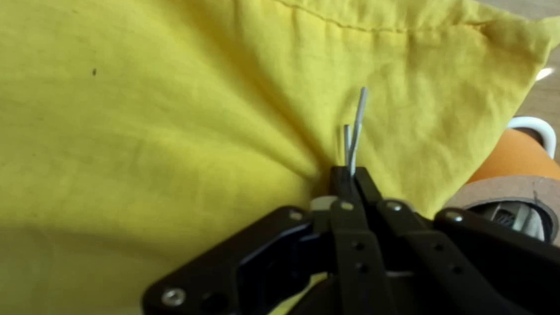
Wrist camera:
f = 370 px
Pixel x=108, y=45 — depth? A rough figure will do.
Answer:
0.15 meters
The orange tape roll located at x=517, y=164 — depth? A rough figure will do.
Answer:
0.20 meters
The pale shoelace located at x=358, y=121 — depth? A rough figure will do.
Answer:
0.16 meters
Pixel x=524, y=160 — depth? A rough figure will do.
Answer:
0.21 meters
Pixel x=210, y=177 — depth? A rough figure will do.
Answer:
0.15 meters
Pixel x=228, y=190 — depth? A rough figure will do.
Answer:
0.15 meters
